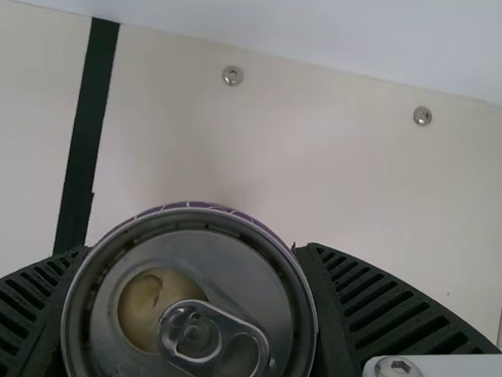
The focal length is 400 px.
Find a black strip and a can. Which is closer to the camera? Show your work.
Black strip: at (102, 39), depth ≈ 26.2 cm
Can: at (190, 322), depth ≈ 8.4 cm
Compare the depths: 8.4 < 26.2
Closer: can
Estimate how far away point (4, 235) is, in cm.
25.4
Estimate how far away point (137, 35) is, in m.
0.264
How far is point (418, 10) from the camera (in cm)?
20.2
